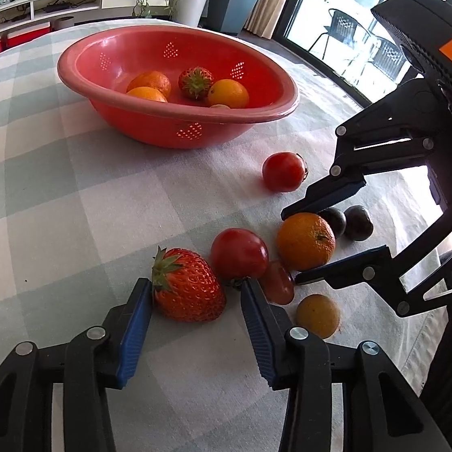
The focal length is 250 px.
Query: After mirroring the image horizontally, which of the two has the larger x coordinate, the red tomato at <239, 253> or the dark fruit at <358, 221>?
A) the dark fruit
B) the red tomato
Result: B
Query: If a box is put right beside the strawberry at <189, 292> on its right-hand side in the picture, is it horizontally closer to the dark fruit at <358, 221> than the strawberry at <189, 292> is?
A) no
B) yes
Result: B
